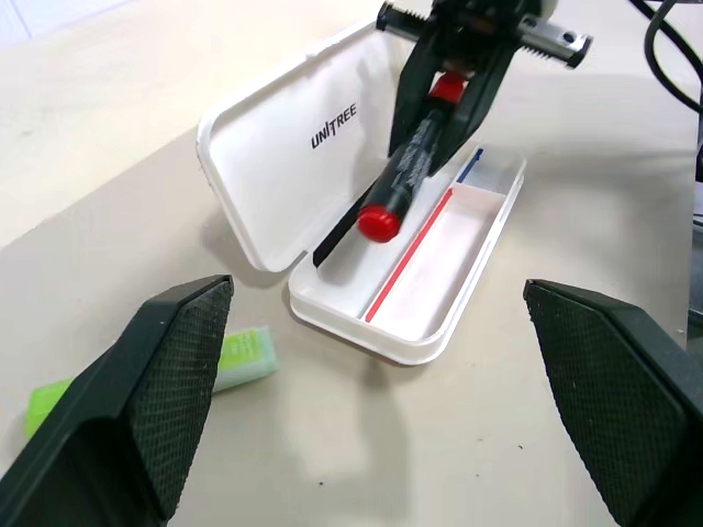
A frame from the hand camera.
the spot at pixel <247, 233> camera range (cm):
21.2
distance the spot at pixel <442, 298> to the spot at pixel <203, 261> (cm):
14.2
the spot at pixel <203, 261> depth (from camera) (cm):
26.1
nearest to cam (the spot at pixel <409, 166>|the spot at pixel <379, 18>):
spot at pixel <409, 166>
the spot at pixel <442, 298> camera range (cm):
23.3
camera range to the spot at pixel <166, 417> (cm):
6.7
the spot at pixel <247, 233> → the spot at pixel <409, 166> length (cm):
8.4
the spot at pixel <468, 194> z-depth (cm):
27.5
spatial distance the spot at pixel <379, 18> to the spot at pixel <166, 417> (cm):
23.5
